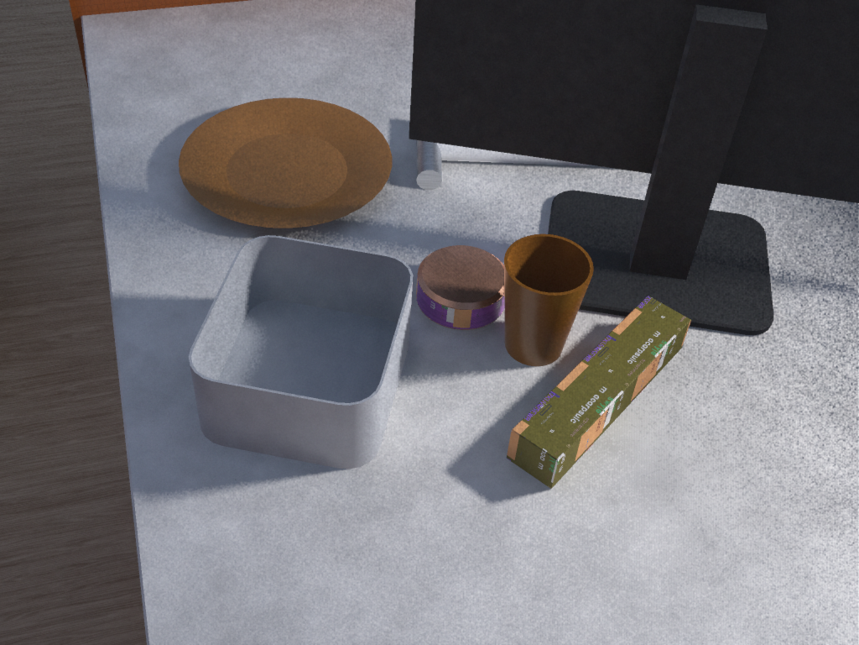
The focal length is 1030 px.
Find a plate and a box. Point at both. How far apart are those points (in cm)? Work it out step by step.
Plate: at (285, 162), depth: about 109.9 cm
Box: at (596, 391), depth: about 85.4 cm
Offset across the image: about 37.0 cm
Depth offset = 109.9 - 85.4 = 24.5 cm
Straight-line distance = sqrt(offset across the image^2 + depth offset^2) = sqrt(37.0^2 + 24.5^2) = 44.4 cm
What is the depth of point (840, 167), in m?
0.911
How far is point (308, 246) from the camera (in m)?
0.902
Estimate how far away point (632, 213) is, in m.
1.062
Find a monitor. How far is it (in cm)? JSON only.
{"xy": [658, 118], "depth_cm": 90.6}
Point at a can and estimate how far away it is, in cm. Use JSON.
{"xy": [460, 287], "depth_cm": 93.7}
